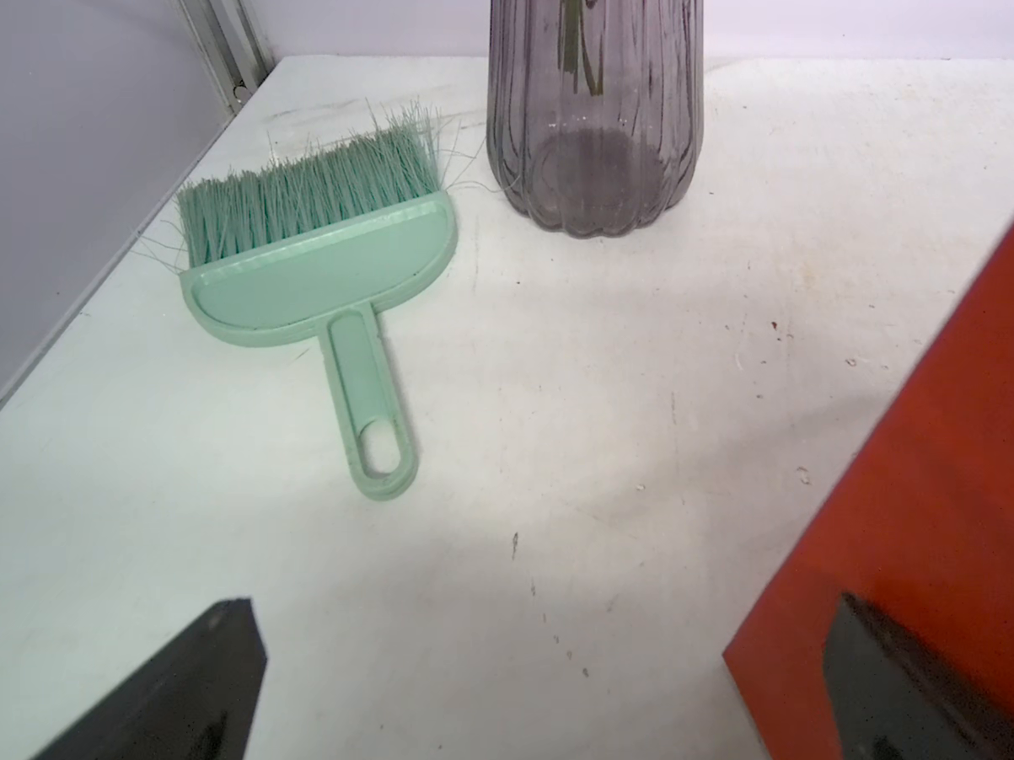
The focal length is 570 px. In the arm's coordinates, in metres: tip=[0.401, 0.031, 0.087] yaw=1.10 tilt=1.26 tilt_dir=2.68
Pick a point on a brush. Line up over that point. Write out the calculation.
Brush: pixel (311, 272)
Spot straight below the gripper: (577, 737)
Gap right in the picture ≈ -0.114 m
Gap up in the picture ≈ 0.161 m
Picture right, in the arm's axes = (cos(yaw), sin(yaw)) = (cos(1.10), sin(1.10)) = (0.454, 0.891)
Picture up, in the arm's axes = (-sin(yaw), cos(yaw)) = (-0.891, 0.454)
Move = gap right × picture right + gap up × picture up = -0.114 × (0.454, 0.891) + 0.161 × (-0.891, 0.454) = (-0.195, -0.028) m
New position = tip + move = (0.401, 0.031) + (-0.195, -0.028) = (0.206, 0.003) m
Distance to move = √((-0.195)² + (-0.028)²) = 0.197 m
Lined up already (within 0.02 m)? 0.197 ≥ 0.02, so no
